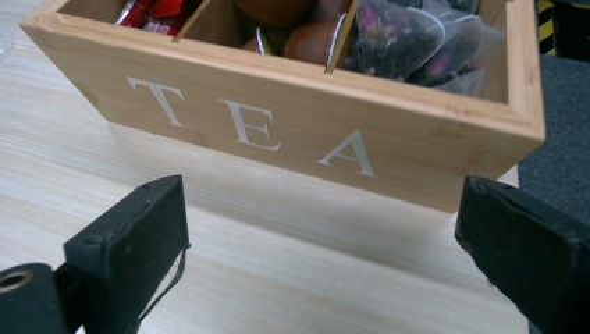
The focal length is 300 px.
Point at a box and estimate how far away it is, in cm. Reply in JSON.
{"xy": [390, 137], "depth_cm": 12.9}
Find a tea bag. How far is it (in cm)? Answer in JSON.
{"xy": [400, 31], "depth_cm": 14.5}
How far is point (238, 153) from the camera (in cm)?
18.6
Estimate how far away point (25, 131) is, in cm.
20.5
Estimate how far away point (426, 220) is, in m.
0.17
